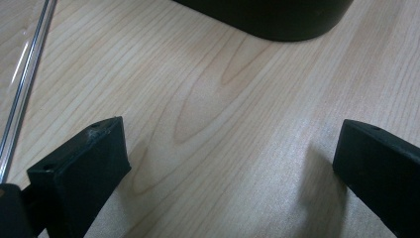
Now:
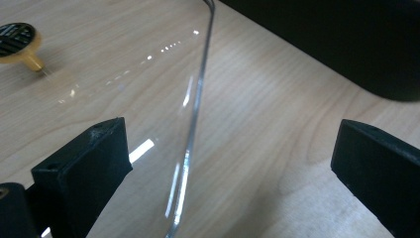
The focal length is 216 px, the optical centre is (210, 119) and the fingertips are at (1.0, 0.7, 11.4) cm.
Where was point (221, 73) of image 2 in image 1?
[66, 48]
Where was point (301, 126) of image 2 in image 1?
[168, 95]
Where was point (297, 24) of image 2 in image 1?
out of view
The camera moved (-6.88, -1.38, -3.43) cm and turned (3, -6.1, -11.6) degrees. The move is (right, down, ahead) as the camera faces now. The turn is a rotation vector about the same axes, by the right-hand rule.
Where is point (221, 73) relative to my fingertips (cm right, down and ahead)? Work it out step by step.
Same point in image 1: (66, 48)
Lens distortion: small
Corrected for the turn = (66, 48) rotated by (-3, 6.1, 11.6) degrees = (114, 41)
Disparity in x = 114 − 221 = -107 px
Pixels from centre = 114 − 210 = -96 px
Depth = (focal length × move right − pixels from centre × move ahead) ÷ disparity = (216 × (-6.88) − (-96) × (-3.43)) ÷ (-107) = (-1486.08 − 329.28) ÷ (-107) = -1815.36 ÷ (-107) = 17.0 cm
Right of the camera = (x − centre x) × depth ÷ focal length = (221 − 210) × 17.0 ÷ 216 = 0.9 cm
Down from the camera = (y − centre y) × depth ÷ focal length = (73 − 119) × 17.0 ÷ 216 = -3.6 cm
Offset = (right, down, depth) − fingertips = (0.9, -3.6, 17.0) − (1.0, 0.7, 11.4) = (-0.1, -4.3, 5.6) cm
Between the fingers? no
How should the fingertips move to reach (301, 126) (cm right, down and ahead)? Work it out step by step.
Same point in image 1: (168, 95)
Lens distortion: small
Corrected for the turn = (168, 95) rotated by (-3, 6.1, 11.6) degrees = (196, 101)
Disparity in x = 196 − 301 = -105 px
Pixels from centre = 196 − 210 = -14 px
Depth = (focal length × move right − pixels from centre × move ahead) ÷ disparity = (216 × (-6.88) − (-14) × (-3.43)) ÷ (-105) = (-1486.08 − 48.02) ÷ (-105) = -1534.1 ÷ (-105) = 14.6 cm
Right of the camera = (x − centre x) × depth ÷ focal length = (301 − 210) × 14.6 ÷ 216 = 6.2 cm
Down from the camera = (y − centre y) × depth ÷ focal length = (126 − 119) × 14.6 ÷ 216 = 0.5 cm
Offset = (right, down, depth) − fingertips = (6.2, 0.5, 14.6) − (1.0, 0.7, 11.4) = (5.2, -0.2, 3.2) cm
Between the fingers? no
